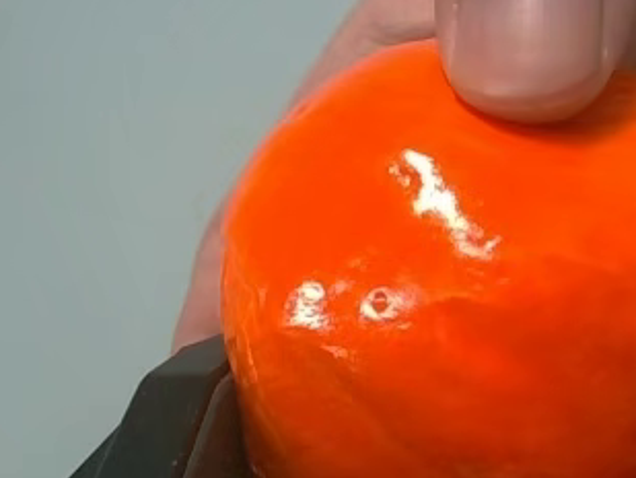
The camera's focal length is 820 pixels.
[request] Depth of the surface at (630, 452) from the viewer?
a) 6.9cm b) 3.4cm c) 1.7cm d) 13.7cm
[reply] a)
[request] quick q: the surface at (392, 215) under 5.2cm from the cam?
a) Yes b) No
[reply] b)
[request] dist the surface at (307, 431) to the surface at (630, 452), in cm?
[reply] 2.9cm.
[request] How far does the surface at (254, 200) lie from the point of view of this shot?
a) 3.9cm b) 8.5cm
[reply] b)
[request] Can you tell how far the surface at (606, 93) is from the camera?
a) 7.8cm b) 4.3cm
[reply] a)
